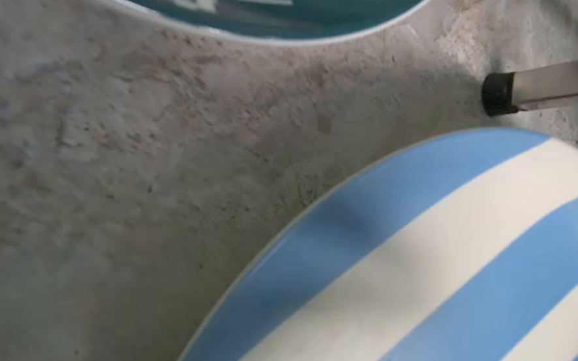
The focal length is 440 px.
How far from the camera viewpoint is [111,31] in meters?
0.10

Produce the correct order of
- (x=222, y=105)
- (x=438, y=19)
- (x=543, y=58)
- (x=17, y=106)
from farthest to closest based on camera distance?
1. (x=543, y=58)
2. (x=438, y=19)
3. (x=222, y=105)
4. (x=17, y=106)

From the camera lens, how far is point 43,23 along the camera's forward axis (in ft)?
0.30

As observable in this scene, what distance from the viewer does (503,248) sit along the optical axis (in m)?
0.13

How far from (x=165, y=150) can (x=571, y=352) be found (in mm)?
161

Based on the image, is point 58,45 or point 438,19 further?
point 438,19

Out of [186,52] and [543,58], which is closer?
[186,52]

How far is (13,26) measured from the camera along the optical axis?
0.09 m

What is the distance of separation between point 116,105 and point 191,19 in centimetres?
2.9

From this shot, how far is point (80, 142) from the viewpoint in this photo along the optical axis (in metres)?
0.10

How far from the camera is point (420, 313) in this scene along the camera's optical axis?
122 millimetres

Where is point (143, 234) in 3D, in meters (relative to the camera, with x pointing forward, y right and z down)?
(0.102, -0.032, 0.011)

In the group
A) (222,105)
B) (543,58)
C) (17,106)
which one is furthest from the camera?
(543,58)

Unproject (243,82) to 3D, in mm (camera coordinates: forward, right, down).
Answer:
(114, -11, -23)

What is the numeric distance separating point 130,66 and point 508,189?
10.6 centimetres

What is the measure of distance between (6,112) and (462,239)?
0.11m

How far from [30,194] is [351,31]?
73 mm

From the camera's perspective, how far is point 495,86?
164 millimetres

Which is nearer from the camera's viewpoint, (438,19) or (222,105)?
(222,105)

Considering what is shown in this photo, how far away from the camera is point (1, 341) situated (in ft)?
0.29

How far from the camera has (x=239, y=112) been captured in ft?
0.37

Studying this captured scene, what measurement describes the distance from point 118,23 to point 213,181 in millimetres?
38

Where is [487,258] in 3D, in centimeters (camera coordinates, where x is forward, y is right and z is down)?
(12.9, 6.2, 2.3)
